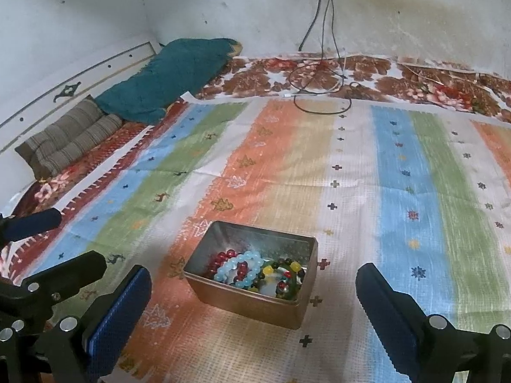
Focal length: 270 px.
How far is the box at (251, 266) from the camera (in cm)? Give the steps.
Real size ≈ 10.9 cm
Edges: (239, 313), (261, 228)
Apparent size = √((261 − 239)² + (313 − 228)²) = 88 px
Depth = focal length × real size ÷ apparent size = 270 × 10.9 ÷ 88 = 33.4 cm
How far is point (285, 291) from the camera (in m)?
0.318
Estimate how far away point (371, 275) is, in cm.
9.9
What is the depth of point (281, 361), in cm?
24.7
